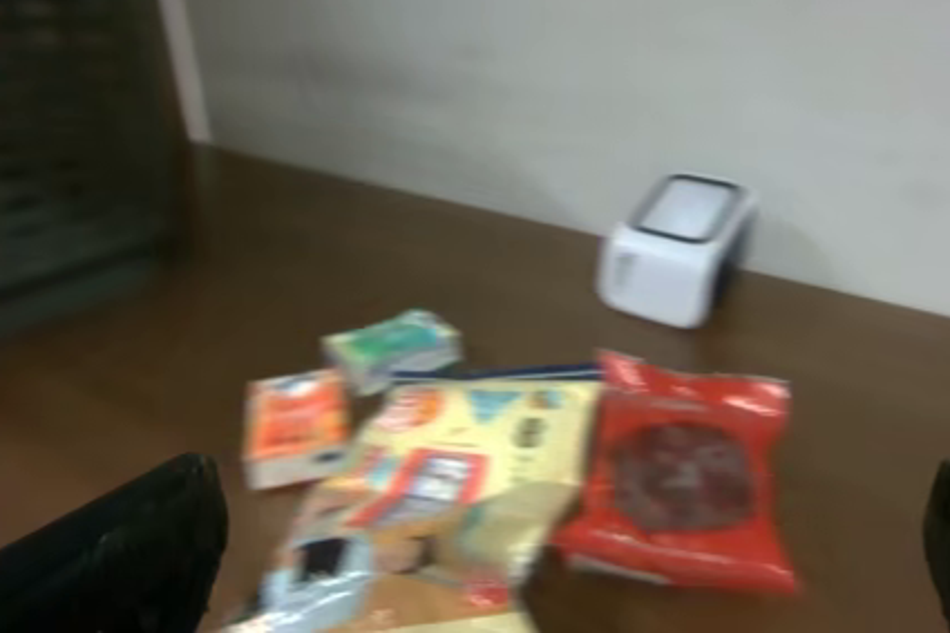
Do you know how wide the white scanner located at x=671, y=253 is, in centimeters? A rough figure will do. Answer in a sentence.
The real-world width of the white scanner located at x=671, y=253 is close to 10 cm.
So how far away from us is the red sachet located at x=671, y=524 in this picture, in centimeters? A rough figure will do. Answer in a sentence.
The camera is separated from the red sachet located at x=671, y=524 by 33 cm.
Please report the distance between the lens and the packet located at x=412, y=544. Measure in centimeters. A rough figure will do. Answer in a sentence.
In camera coordinates, the packet located at x=412, y=544 has a depth of 28 cm.
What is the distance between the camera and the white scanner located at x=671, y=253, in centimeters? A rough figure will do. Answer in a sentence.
From where the picture was taken, the white scanner located at x=671, y=253 is about 56 cm away.
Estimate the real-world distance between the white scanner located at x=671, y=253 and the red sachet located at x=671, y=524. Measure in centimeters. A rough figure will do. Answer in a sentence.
The distance separating the white scanner located at x=671, y=253 and the red sachet located at x=671, y=524 is roughly 25 cm.
